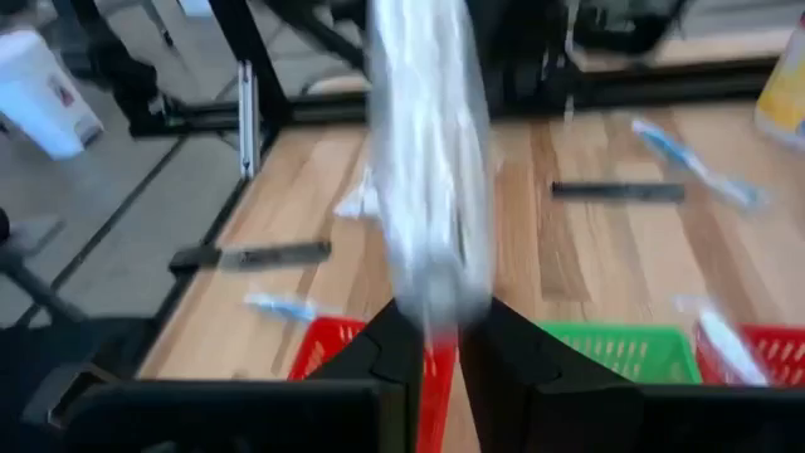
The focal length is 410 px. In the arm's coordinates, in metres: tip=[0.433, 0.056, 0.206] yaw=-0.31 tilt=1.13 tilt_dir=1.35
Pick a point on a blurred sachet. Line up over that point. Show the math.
Blurred sachet: pixel (428, 164)
Spot straight below the gripper: (441, 297)
Offset right in the picture ≈ 0.002 m
Offset up in the picture ≈ 0.007 m
Picture right, in the arm's axes = (cos(yaw), sin(yaw)) = (cos(-0.31), sin(-0.31)) = (0.952, -0.305)
Picture up, in the arm's axes = (-sin(yaw), cos(yaw)) = (0.305, 0.952)
Move = offset right × picture right + offset up × picture up = 0.002 × (0.952, -0.305) + 0.007 × (0.305, 0.952) = (0.004, 0.006) m
Goal = tip + move = (0.433, 0.056) + (0.004, 0.006) = (0.437, 0.062) m
Distance to move = √(0.004² + 0.006²) = 0.007 m
Lined up to begin with (within 0.02 m)? 0.007 < 0.02, so yes
